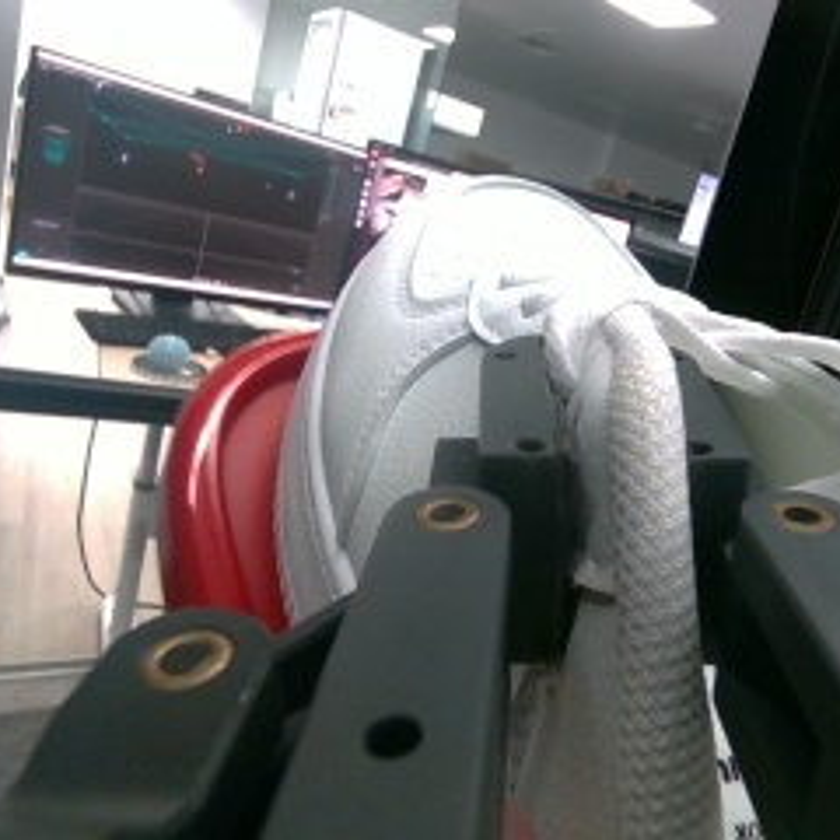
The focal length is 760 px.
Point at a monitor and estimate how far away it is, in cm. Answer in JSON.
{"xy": [183, 201], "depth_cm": 136.5}
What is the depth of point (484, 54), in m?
4.155
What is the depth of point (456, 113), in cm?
433.8
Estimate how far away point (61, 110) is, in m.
1.195
